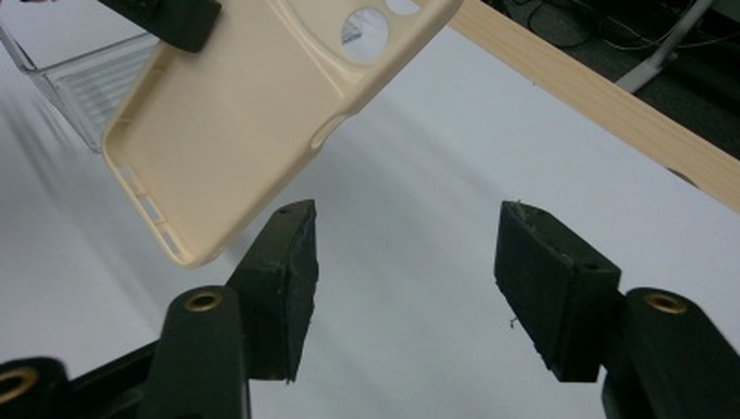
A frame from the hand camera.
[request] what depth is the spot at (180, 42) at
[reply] roughly 0.153 metres
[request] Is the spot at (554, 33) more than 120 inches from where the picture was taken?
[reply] no
